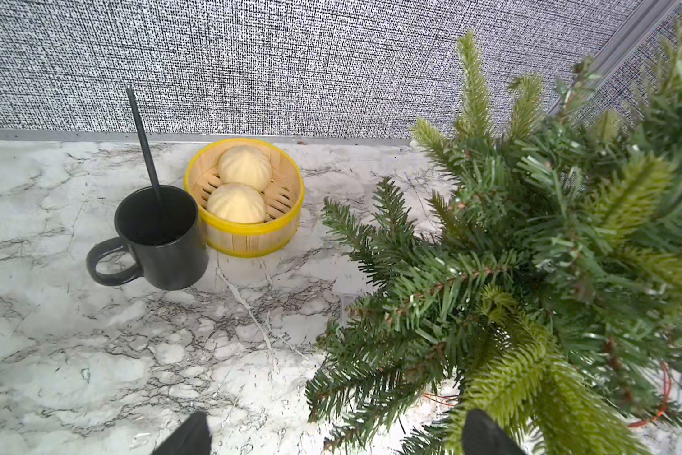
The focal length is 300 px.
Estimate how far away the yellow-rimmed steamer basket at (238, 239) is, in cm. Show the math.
Physical size ≈ 17.3 cm
Edge pixels: (224, 139), (272, 251)
Size in the image = sqrt((272 - 224)^2 + (251 - 139)^2) = 122 px
Distance from the camera = focal length * physical size / size in the image = 300 * 17.3 / 122 = 42.5 cm
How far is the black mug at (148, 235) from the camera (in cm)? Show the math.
Physical size ≈ 9.7 cm
Edge pixels: (145, 278), (152, 188)
Size in the image = sqrt((152 - 145)^2 + (278 - 188)^2) = 90 px
Distance from the camera = focal length * physical size / size in the image = 300 * 9.7 / 90 = 32.3 cm
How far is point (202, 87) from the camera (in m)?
0.498
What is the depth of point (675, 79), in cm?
13.1
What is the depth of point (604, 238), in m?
0.132
